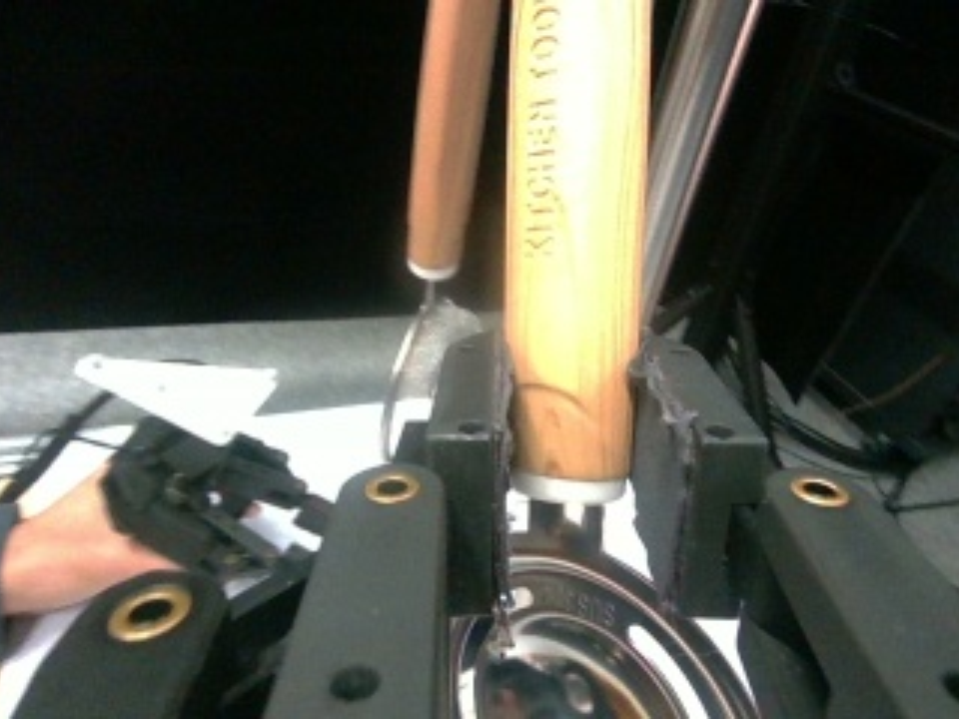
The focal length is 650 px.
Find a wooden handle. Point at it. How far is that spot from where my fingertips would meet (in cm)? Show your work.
Where the fingertips would meet: at (554, 396), depth ≈ 11.2 cm
Wooden handle: at (579, 37), depth ≈ 9.3 cm
Ahead = object depth − fingertip depth = 9.3 − 11.2 = -1.9 cm
Right of the fingertips ≈ 0.2 cm
Down from the fingertips ≈ -5.3 cm
Distance = √(ahead² + right² + down²) = √((-1.9)² + 0.2² + (-5.3)²) = 5.6 cm
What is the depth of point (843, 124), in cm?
127.6
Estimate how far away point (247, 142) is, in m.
1.101
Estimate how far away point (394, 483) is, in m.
0.073
